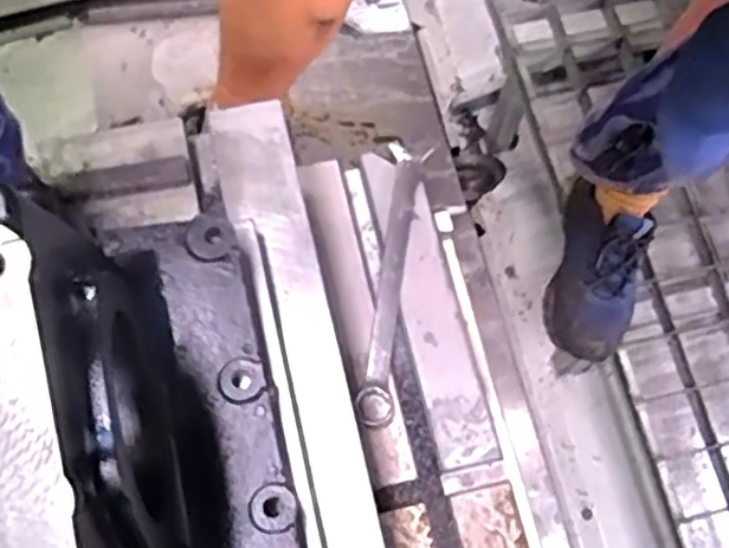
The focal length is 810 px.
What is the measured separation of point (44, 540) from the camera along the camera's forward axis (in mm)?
252

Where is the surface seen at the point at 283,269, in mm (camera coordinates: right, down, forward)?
(-57, -3, 567)

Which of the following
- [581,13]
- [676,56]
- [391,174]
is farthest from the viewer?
[581,13]

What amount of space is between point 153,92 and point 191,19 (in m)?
0.104

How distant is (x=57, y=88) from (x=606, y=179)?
636mm

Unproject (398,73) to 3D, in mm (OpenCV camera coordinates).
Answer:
(40, -240, 974)

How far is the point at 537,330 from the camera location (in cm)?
125.5

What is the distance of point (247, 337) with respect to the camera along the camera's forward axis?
1.579ft

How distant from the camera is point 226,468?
0.456 metres

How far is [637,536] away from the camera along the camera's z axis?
1146mm

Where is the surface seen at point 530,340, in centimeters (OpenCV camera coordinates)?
(25.7, 10.3, 125.4)

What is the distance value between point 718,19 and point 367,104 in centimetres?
54.7

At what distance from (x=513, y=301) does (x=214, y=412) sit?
0.871m

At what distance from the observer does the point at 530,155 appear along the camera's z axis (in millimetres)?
1323

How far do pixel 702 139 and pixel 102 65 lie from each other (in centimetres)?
67.9

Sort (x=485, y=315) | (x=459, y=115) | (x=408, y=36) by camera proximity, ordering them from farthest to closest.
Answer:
(x=459, y=115), (x=408, y=36), (x=485, y=315)

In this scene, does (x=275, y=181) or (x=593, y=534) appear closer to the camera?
(x=275, y=181)

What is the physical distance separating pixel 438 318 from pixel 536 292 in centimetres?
60.7

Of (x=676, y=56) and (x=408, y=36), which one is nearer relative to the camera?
(x=676, y=56)

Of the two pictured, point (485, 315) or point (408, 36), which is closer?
point (485, 315)

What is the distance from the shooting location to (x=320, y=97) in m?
0.937

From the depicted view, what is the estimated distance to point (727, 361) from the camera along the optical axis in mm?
1158

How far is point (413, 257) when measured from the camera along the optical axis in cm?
72.3
